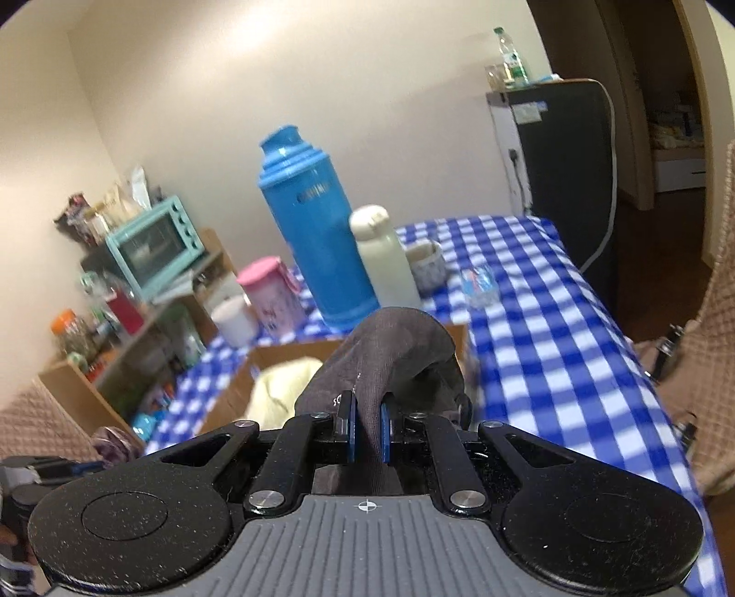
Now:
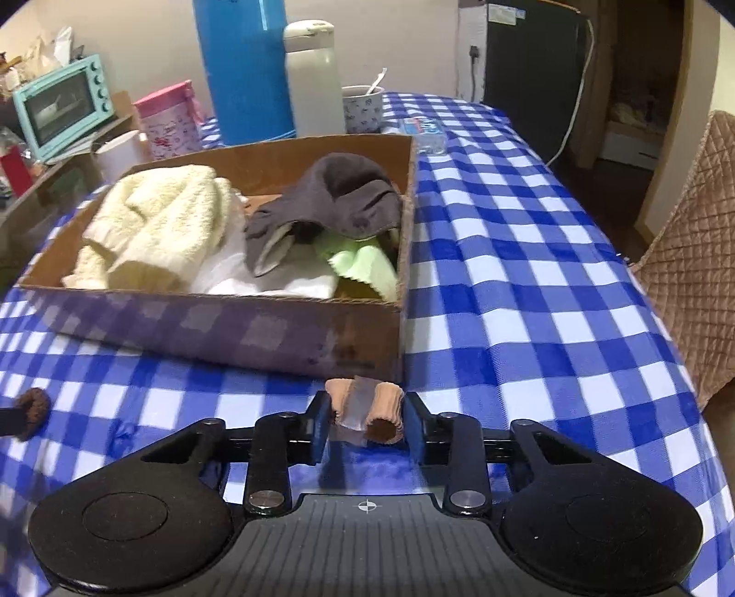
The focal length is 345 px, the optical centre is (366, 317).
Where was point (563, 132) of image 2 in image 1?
[609, 209]
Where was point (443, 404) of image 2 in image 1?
hidden
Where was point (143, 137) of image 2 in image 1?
[248, 301]
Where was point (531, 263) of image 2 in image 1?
[557, 409]
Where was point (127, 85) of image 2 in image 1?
[210, 223]
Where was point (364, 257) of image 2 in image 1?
hidden
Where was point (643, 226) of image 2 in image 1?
[708, 255]
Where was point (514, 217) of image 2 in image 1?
[550, 364]
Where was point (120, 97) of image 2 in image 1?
[207, 234]
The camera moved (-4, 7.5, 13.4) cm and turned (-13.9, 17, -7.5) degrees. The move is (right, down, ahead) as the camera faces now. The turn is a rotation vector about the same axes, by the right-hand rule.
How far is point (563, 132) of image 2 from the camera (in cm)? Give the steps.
Match in image 1: (609, 209)
Lens distortion: too large to triangulate
Depth by eye ≈ 71.9 cm
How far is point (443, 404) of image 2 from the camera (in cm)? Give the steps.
Match in image 1: hidden, so can't triangulate
Depth by eye ≈ 17.9 cm
